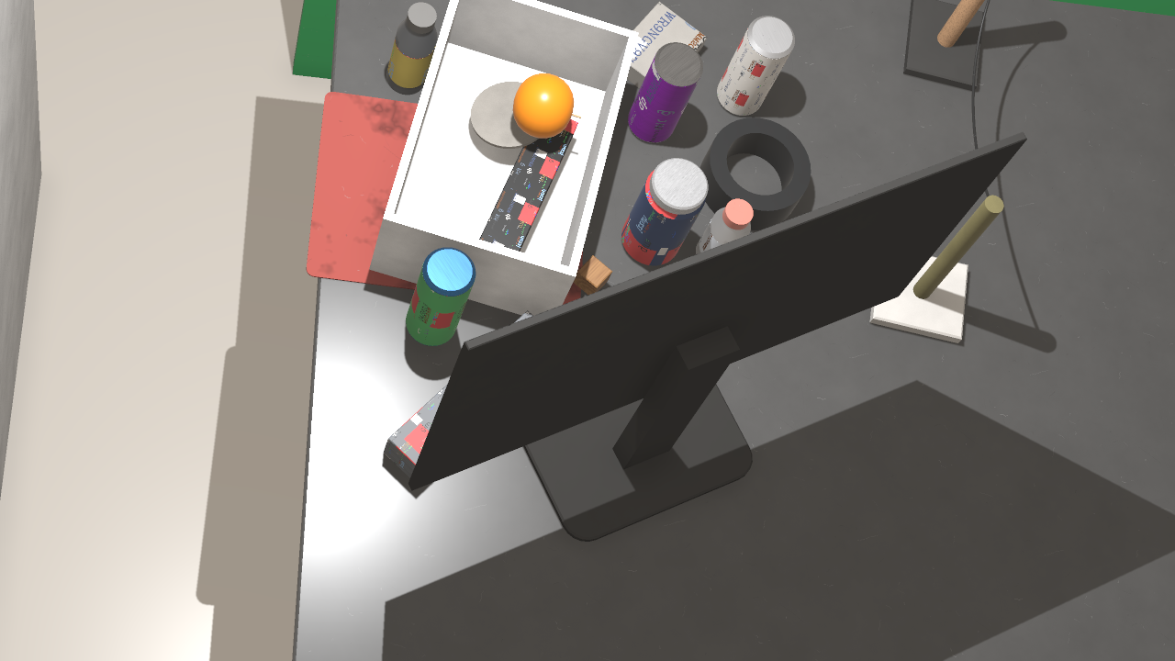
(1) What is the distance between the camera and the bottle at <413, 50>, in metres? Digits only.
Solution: 2.26
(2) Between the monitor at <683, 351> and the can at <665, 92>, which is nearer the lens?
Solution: monitor
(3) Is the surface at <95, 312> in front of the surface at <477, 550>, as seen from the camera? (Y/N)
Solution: N
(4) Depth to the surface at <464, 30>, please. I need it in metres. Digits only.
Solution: 2.34
